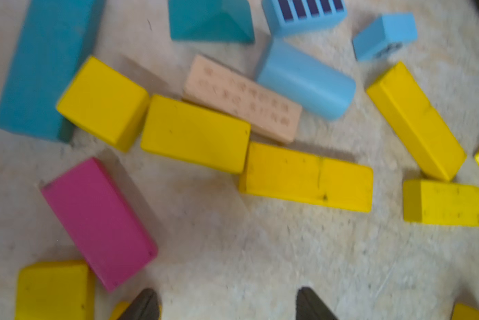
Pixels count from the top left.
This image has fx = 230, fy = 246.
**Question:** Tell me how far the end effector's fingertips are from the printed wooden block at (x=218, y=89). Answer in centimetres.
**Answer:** roughly 11 cm

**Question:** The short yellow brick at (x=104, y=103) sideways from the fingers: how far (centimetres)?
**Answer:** left by 6 cm

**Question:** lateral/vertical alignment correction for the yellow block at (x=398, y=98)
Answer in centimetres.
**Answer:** right by 13 cm, up by 5 cm

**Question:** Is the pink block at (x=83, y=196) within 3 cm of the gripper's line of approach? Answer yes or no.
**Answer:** no

